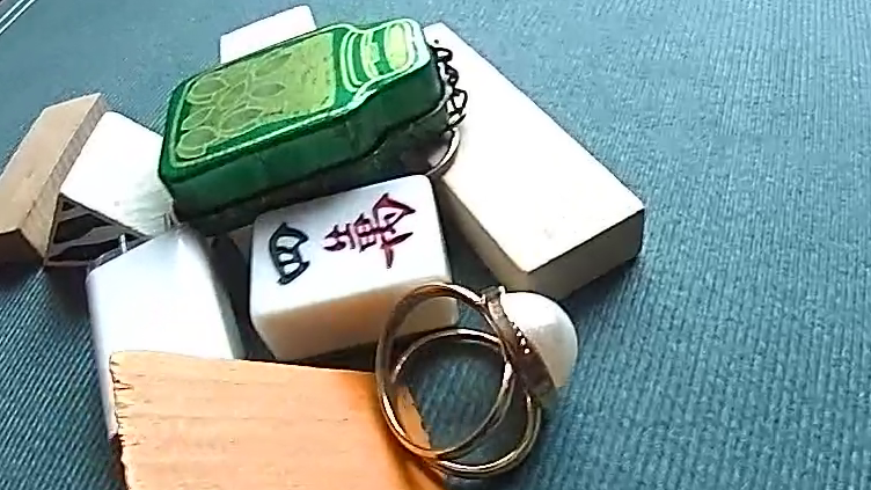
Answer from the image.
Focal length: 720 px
Input: Which way should I slide the crop box to centre the smaller wooden block seen at x=12, y=226, right or left?
Output: left
Input: The arm sets a ruler down so it separates the smaller wooden block seen at x=12, y=226 from the white block seen at x=334, y=263. Which side of the ruler is the smaller wooden block seen at x=12, y=226 on in the image, right or left?
Output: left
